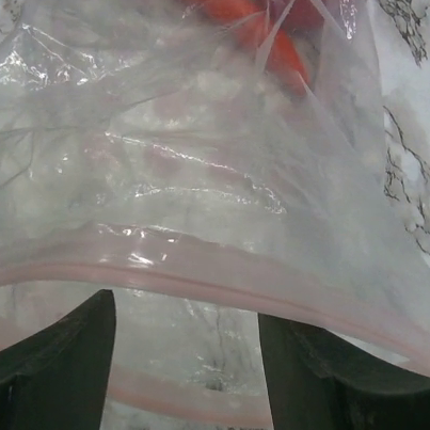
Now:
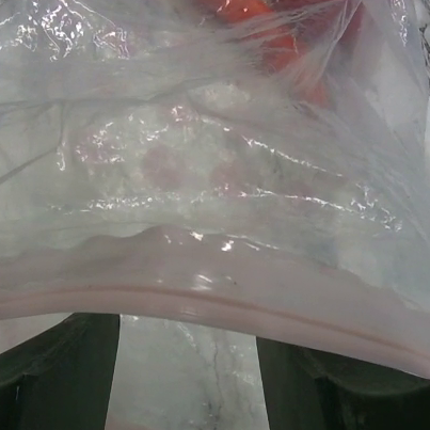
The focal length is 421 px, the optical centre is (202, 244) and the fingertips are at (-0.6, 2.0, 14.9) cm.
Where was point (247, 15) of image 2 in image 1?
[226, 11]
